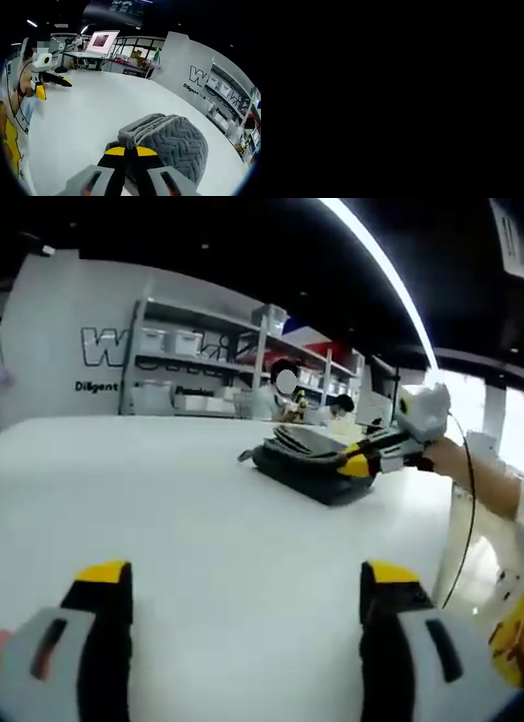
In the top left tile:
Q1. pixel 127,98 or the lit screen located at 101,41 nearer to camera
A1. pixel 127,98

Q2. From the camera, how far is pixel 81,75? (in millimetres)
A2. 445 mm

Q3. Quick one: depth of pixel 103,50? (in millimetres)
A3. 546 mm

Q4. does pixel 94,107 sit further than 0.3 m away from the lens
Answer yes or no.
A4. no

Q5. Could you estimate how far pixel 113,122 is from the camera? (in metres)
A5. 0.224 m

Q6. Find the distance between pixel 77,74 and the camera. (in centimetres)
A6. 44.2 cm

